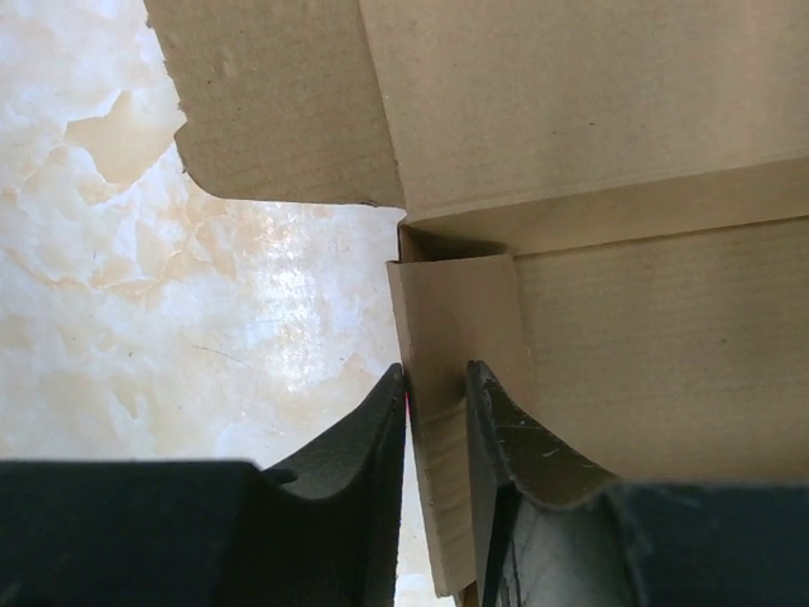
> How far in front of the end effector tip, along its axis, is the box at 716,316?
about 0.027 meters
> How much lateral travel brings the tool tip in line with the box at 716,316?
right 0.088 meters
